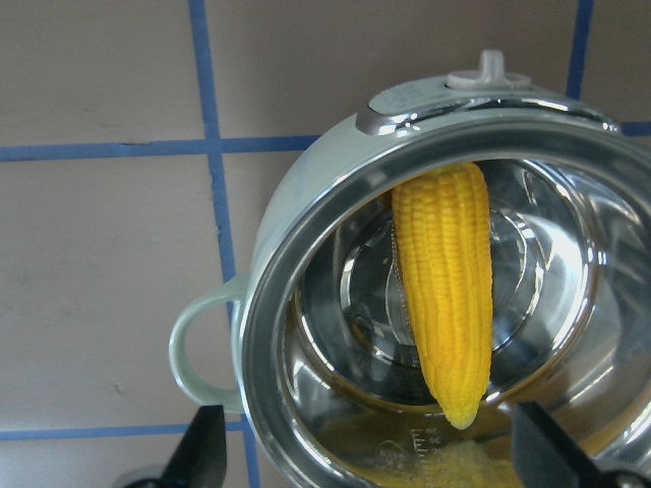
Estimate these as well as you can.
If the hand keeps moving straight where it points, how far until the fingertips are level with the pot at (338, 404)? Use a full sentence.
Measured along the approach axis, the fingertips are short of the pot by 12.8 centimetres.
How big is the sideways gap from the hand to the corn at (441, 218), and which way? Use a full sentence.
The left-right offset of the corn with respect to the end effector is 4.6 centimetres right.
Determine if the end effector, advanced 20 centimetres along its pointing direction, would still be short of the corn. (Y/N)
N
